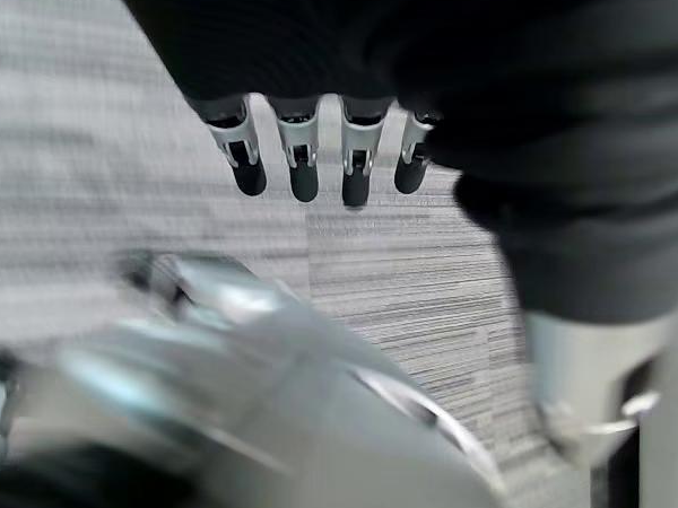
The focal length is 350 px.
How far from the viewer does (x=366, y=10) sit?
57 millimetres

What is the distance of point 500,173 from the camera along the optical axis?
0.06 metres

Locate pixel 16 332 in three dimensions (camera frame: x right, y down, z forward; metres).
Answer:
(-0.462, 0.113, 0.518)

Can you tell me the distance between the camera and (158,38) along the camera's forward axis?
7.5 cm

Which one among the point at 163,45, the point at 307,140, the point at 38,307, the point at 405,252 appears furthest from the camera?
the point at 405,252

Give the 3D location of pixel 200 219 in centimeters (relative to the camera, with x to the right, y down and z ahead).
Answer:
(-23.3, -5.7, 61.1)

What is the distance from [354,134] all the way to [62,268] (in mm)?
563

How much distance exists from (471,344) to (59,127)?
2.868ft

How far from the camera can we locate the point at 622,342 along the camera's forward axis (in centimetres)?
6.4

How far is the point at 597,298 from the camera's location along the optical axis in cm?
6.1

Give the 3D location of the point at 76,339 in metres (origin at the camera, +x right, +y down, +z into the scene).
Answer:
(-0.396, 0.130, 0.544)

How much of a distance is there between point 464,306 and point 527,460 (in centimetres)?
45.7

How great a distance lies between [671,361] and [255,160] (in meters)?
1.14

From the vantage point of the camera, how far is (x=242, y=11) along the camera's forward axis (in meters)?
0.06

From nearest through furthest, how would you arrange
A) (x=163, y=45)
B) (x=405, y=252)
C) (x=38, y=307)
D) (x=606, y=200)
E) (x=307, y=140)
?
(x=606, y=200), (x=163, y=45), (x=307, y=140), (x=38, y=307), (x=405, y=252)

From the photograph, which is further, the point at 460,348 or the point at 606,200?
the point at 460,348

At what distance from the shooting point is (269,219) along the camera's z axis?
2.150 ft

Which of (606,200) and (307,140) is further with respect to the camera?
(307,140)

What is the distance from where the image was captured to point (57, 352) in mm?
535

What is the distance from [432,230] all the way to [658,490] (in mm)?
926

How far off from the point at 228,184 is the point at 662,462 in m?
1.24

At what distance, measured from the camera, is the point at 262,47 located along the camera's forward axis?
0.07 meters

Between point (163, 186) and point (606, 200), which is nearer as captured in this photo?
point (606, 200)
